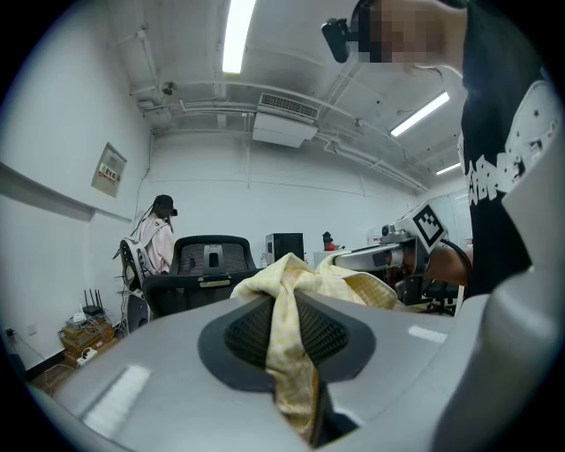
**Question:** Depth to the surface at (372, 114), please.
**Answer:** ~78.8 inches.

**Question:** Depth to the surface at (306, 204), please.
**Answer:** ~94.2 inches.

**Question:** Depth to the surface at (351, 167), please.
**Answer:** ~114.7 inches.

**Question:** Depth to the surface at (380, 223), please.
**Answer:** ~118.4 inches.

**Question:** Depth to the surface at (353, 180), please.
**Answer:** ~112.7 inches.

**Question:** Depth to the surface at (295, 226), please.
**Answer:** ~89.4 inches.

